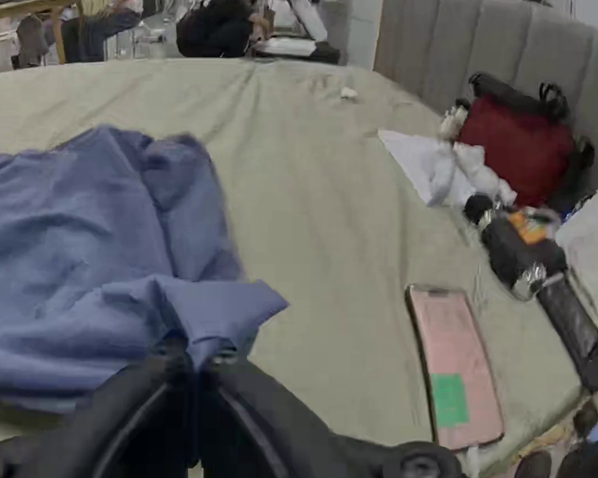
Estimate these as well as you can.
Quick one: pixel (227, 149) nearer the lens than the pink phone at (455, 364)?
nope
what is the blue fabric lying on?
It's lying on the pale greenish-beige bed cover.
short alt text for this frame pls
Gripper at blue cloth on a bed
i need the depth for pixel (330, 25)
Use centimeters.
294.1 cm
Estimate how far from the lens pixel (240, 21) is. Use centimeters.
194.9 cm
Taking depth into account, what's the distance between pixel (240, 21) and the pink phone at (455, 364) in centimeters?
242.7 cm
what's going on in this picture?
A dark gripper is at the edge of a piece of blue fabric on a bed with a pale cover, with a phone, a red bag and other items off to the right.
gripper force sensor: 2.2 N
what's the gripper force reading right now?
2.2 N
